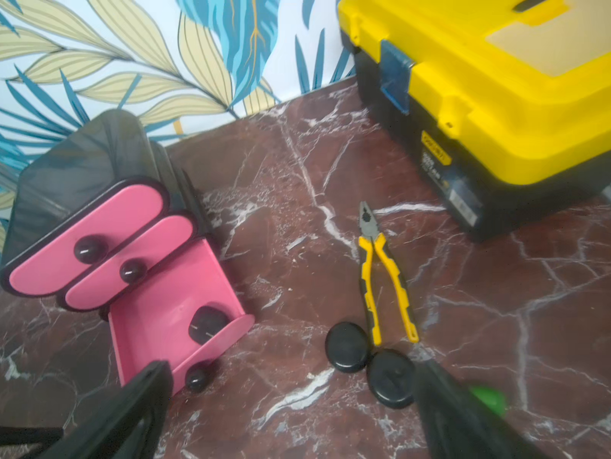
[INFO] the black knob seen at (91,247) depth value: 0.28 meters
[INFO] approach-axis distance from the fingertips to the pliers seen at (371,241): 0.23 meters
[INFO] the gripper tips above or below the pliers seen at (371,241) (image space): Below
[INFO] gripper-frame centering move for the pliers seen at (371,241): Right 0.10 meters and down 0.08 meters
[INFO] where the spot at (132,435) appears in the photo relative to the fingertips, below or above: Below
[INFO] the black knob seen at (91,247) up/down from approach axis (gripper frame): Down 0.06 meters
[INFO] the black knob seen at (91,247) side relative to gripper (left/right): Left
